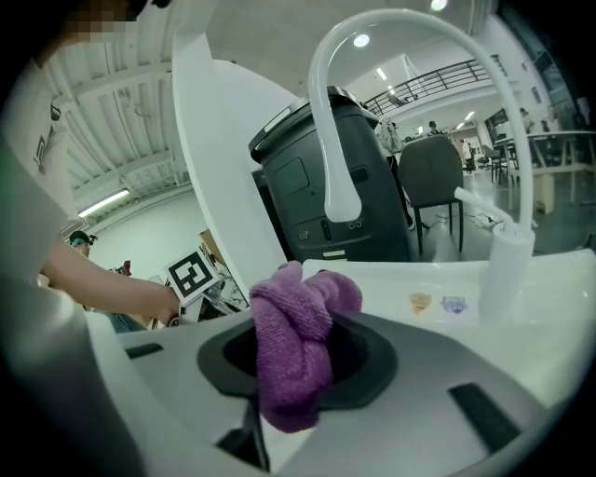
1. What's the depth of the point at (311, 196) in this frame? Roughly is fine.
approx. 525 millimeters
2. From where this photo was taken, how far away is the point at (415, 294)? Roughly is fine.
approx. 182 millimeters
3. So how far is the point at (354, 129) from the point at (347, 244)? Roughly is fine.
approx. 408 millimeters
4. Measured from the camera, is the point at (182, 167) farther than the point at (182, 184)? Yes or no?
no
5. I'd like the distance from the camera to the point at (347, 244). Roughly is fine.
approx. 515 millimeters
